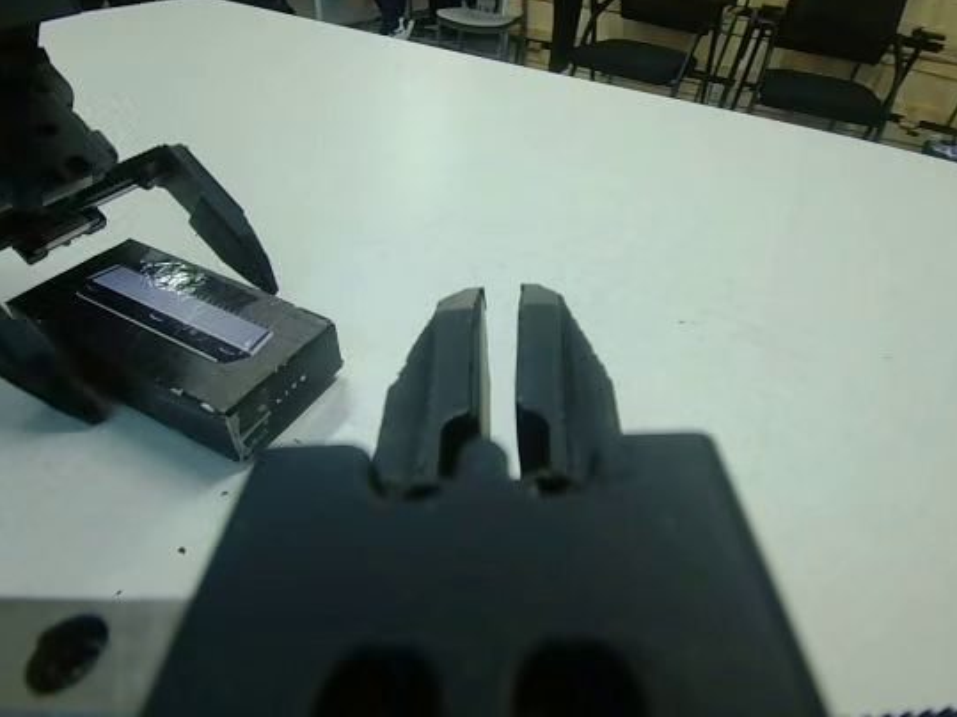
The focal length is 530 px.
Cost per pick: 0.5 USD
**Question:** Report the depth value at the box seen at (253, 380). I need it in inches.
**Answer:** around 7 inches

**Question:** is the box seen at (253, 380) over 2 inches wide
**Answer:** yes

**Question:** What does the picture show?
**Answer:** Two dark robot grippers are at a white table, one of them by a black box on the left, with chairs in the background.

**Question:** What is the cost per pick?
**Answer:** The cost per pick is 0.5 USD.

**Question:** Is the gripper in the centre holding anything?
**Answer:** No, it's empty

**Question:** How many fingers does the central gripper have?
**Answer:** Two

